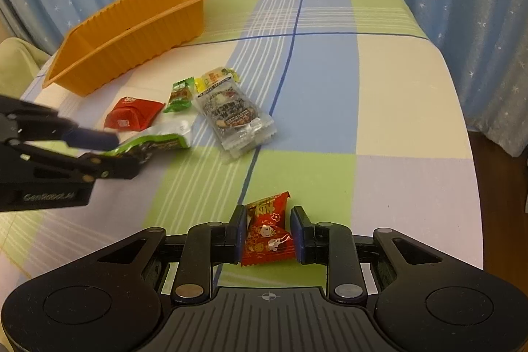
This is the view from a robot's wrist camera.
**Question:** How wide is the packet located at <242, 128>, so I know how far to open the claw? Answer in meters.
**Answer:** 0.039 m

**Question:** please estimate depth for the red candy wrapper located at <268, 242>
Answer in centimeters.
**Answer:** 13.3 cm

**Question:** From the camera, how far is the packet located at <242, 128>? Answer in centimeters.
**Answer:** 20.6 cm

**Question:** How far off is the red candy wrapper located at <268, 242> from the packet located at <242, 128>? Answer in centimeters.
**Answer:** 9.9 cm

